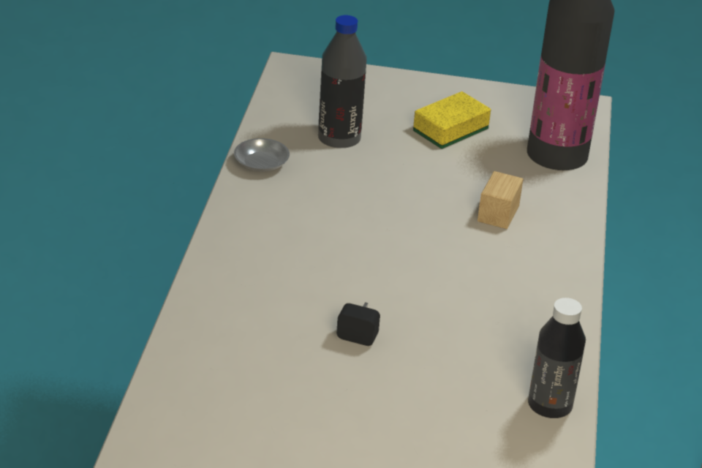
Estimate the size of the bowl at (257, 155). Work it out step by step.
Physical size ≈ 7.5 cm
Opposite edges: (234, 155), (289, 155)
Size in the image = 289 - 234 = 55 px
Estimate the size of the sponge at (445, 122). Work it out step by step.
Physical size ≈ 10.7 cm
Opposite edges: (418, 134), (485, 105)
Size in the image = √((485 - 418)² + (134 - 105)²) = 73 px
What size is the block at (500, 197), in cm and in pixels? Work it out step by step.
Physical size ≈ 7.2 cm
Opposite edges: (493, 225), (506, 174)
Size in the image = √((506 - 493)² + (225 - 174)²) = 53 px
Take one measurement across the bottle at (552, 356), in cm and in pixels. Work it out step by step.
Physical size ≈ 5.0 cm
Opposite edges: (536, 353), (581, 362)
Size in the image = √((581 - 536)² + (362 - 353)²) = 46 px
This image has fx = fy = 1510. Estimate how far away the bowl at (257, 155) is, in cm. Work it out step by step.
Depth = focal length × physical size / size in the image = 1510 × 7.5 / 55 = 205.9 cm
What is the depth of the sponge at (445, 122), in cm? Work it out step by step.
Depth = focal length × physical size / size in the image = 1510 × 10.7 / 73 = 221.3 cm
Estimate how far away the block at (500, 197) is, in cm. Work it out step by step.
Depth = focal length × physical size / size in the image = 1510 × 7.2 / 53 = 205.1 cm
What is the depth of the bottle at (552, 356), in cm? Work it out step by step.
Depth = focal length × physical size / size in the image = 1510 × 5.0 / 46 = 164.1 cm
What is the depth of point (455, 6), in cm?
422.1
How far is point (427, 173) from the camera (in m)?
2.086
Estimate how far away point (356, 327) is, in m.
1.770
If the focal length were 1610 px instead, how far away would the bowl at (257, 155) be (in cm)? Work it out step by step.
Depth = focal length × physical size / size in the image = 1610 × 7.5 / 55 = 219.5 cm
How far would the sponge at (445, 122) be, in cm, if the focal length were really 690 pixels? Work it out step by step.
Depth = focal length × physical size / size in the image = 690 × 10.7 / 73 = 101.1 cm
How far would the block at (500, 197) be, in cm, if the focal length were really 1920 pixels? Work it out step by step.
Depth = focal length × physical size / size in the image = 1920 × 7.2 / 53 = 260.8 cm
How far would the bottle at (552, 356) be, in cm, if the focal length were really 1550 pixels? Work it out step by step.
Depth = focal length × physical size / size in the image = 1550 × 5.0 / 46 = 168.5 cm
